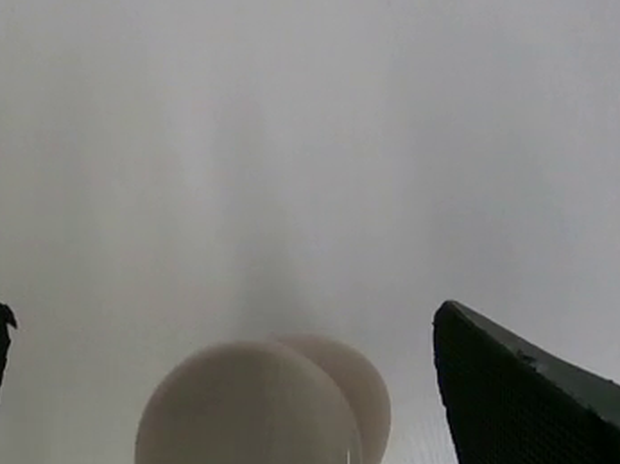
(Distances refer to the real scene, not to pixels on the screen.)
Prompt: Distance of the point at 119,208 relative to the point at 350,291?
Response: 5 inches

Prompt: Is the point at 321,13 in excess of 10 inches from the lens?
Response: yes

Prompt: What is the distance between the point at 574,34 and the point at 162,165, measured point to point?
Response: 9 inches

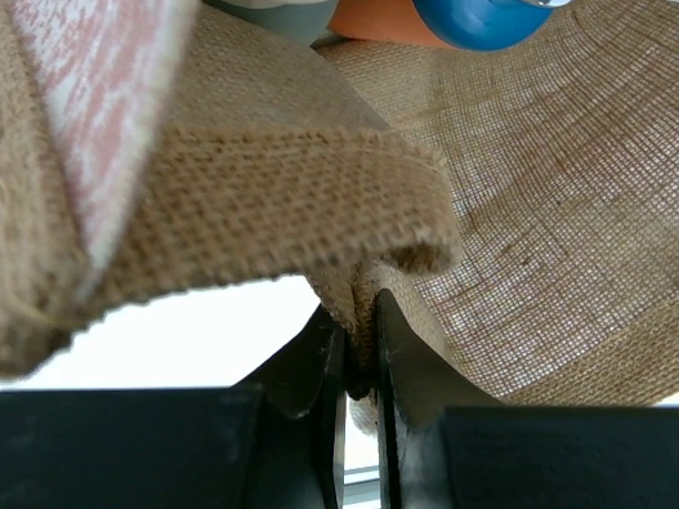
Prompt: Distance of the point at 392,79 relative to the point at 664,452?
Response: 10 inches

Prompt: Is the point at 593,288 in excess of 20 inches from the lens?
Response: no

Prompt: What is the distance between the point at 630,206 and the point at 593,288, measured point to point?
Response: 2 inches

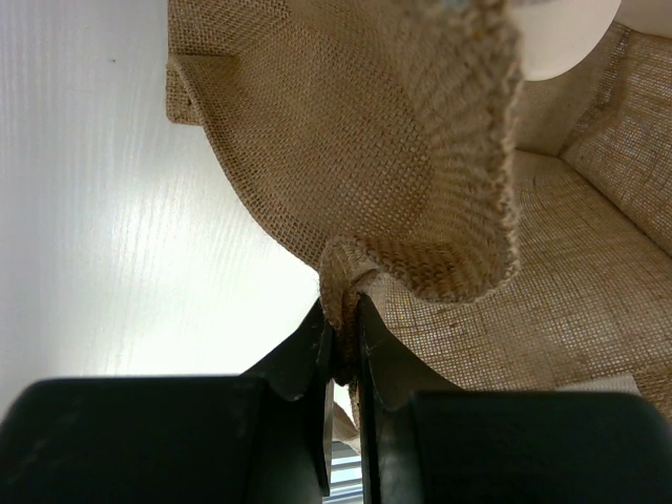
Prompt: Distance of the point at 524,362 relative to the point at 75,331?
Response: 12 inches

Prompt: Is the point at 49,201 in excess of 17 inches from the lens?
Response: no

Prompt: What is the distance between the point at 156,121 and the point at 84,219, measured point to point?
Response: 3 inches

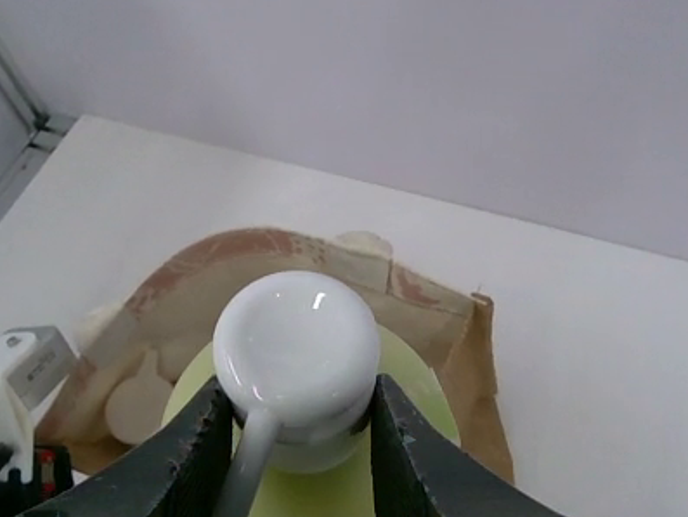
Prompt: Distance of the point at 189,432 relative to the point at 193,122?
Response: 28 inches

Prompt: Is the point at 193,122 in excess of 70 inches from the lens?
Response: no

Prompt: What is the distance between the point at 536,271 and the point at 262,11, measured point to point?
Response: 14 inches

